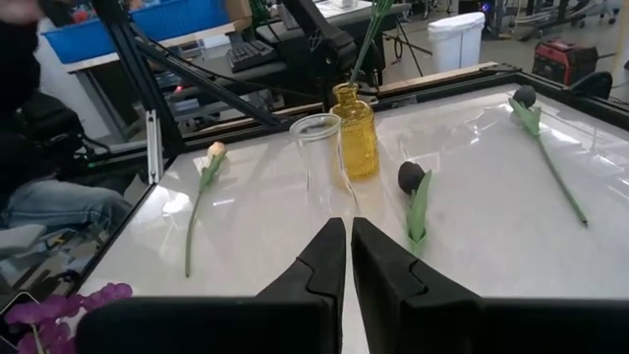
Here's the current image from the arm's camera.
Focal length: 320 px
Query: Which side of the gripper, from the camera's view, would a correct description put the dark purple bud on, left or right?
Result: right
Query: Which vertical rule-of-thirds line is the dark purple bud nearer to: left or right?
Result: right
